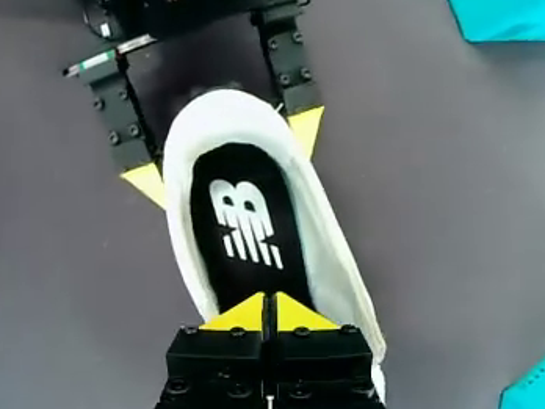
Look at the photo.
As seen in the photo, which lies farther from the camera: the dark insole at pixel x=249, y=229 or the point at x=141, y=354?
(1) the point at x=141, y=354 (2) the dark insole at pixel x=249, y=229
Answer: 1
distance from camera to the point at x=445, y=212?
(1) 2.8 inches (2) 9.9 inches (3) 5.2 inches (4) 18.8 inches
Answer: 2
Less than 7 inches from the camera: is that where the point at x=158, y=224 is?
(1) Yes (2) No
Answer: 2
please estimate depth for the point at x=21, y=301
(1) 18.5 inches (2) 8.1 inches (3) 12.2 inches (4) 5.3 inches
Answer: 2
